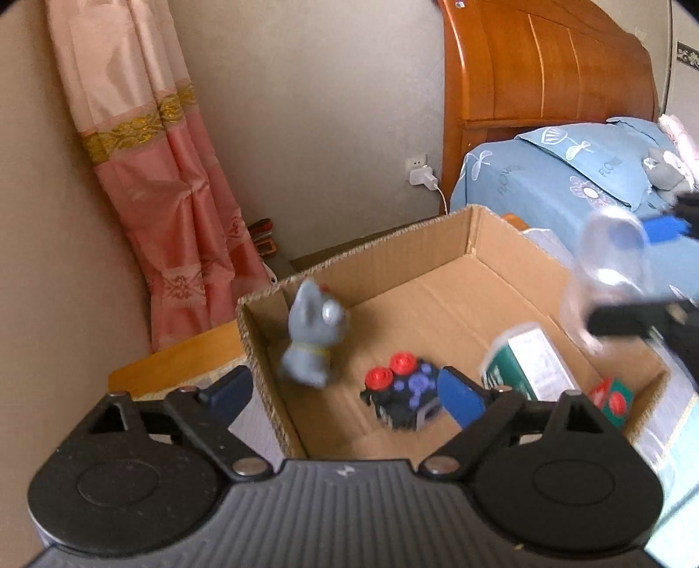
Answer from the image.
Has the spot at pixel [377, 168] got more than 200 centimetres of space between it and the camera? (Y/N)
N
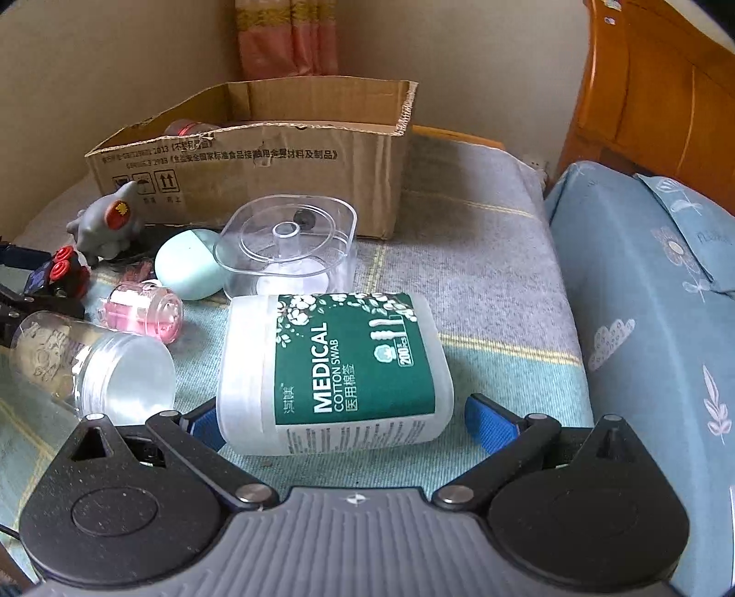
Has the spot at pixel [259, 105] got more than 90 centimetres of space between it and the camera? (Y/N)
N
